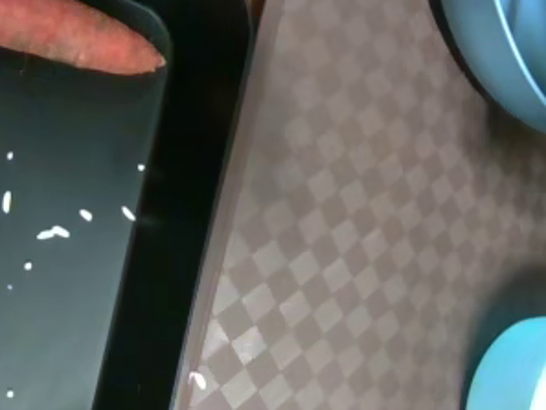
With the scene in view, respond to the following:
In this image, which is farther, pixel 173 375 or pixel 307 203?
pixel 307 203

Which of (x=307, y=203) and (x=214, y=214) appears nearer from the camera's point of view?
(x=214, y=214)

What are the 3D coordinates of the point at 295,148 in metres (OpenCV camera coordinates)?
(0.009, -0.023, 0.243)

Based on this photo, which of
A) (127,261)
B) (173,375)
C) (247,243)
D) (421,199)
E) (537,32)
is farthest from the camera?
(537,32)

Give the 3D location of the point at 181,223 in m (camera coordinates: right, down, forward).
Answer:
(-0.029, 0.006, 0.192)

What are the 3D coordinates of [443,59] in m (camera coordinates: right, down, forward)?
(0.083, -0.070, 0.289)

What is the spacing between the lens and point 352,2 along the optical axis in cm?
25.8

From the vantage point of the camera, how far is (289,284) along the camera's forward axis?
0.792ft

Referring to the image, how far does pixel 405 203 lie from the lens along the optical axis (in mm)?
276

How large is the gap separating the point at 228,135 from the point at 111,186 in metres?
0.046

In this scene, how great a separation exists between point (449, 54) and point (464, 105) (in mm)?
26

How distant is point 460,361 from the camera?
0.298 m

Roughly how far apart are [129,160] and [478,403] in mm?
209

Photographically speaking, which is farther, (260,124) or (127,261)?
(260,124)

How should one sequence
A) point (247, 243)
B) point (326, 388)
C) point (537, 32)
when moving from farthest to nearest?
point (537, 32) → point (326, 388) → point (247, 243)

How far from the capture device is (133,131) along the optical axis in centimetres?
20.6

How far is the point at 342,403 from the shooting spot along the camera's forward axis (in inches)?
10.12

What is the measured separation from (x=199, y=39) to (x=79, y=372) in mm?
117

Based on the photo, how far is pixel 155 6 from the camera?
207 mm

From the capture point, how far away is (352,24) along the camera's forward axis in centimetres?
25.8

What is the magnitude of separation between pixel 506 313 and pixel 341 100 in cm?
15.5

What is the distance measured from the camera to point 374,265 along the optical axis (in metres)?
0.266

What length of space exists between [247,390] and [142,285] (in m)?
0.066
